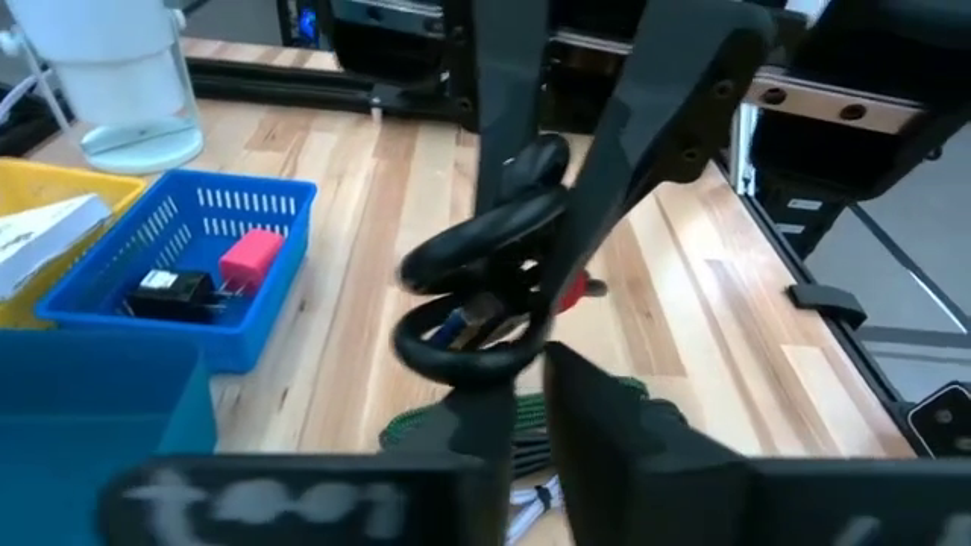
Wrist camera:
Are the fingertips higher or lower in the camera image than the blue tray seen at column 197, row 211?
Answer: lower
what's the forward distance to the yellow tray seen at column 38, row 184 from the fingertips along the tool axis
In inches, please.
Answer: 10.3 in
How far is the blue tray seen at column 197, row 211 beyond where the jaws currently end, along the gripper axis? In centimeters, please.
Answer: 27.7 cm
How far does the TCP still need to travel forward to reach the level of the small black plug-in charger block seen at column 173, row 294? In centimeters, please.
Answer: 18.7 cm
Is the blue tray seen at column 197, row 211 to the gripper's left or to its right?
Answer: left
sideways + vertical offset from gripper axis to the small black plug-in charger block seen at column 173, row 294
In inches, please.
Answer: 8.2 in left, 2.3 in down
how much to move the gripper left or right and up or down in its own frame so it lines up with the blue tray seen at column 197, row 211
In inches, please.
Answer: 9.3 in left, 1.0 in down
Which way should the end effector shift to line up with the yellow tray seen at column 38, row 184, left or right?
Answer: left
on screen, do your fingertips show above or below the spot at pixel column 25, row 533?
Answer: above
